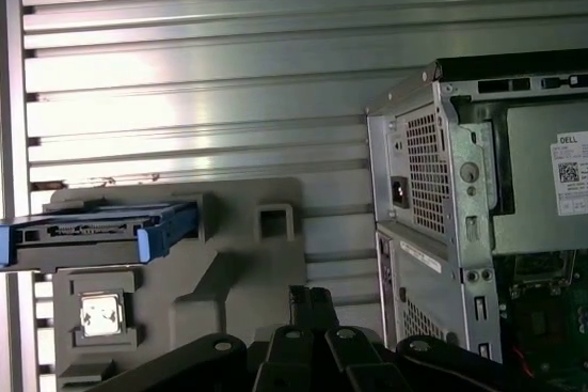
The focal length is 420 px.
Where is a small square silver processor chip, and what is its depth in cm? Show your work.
Pixel: (100, 309)
Opposite edges: (80, 315), (122, 315)
Apparent size = 122 - 80 = 42 px
True size ≈ 3.4 cm
Depth = focal length · true size / apparent size = 420 · 3.4 / 42 = 34.0 cm
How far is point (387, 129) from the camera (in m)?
0.355
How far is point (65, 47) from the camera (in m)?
0.378
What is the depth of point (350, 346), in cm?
10.5
